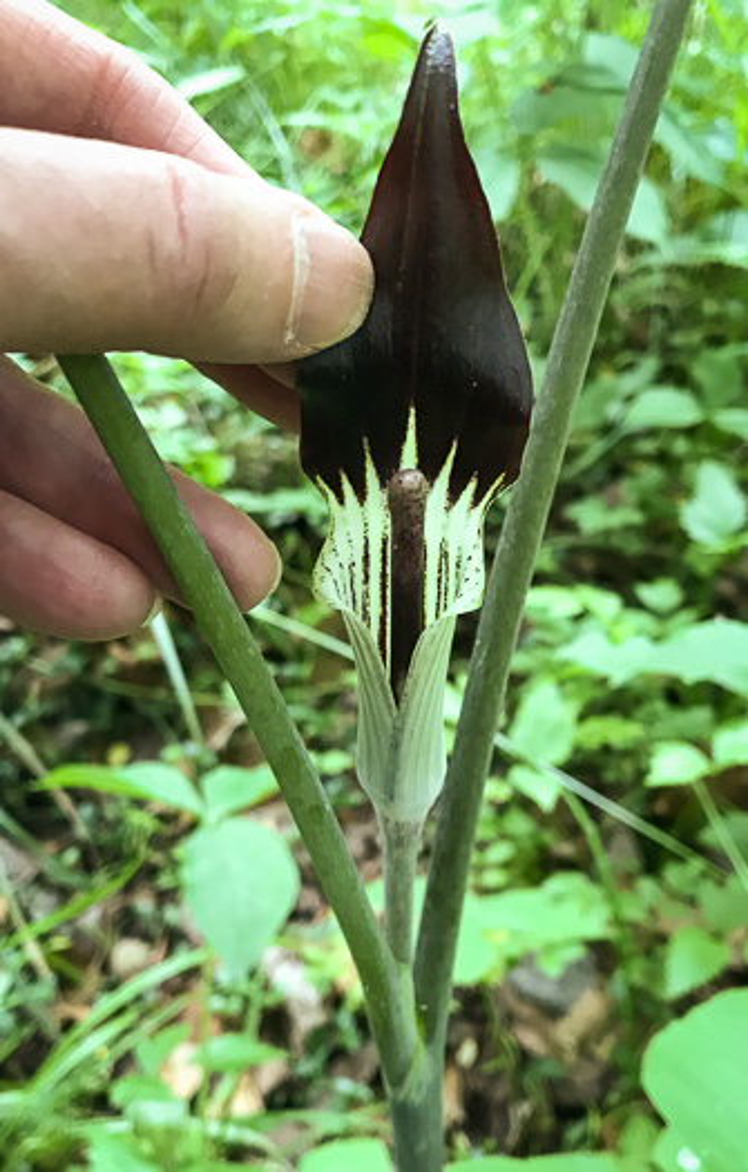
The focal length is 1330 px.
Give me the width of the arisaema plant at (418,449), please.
2.4 cm
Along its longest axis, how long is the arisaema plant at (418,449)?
10.3 cm
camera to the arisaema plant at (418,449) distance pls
14.9 cm
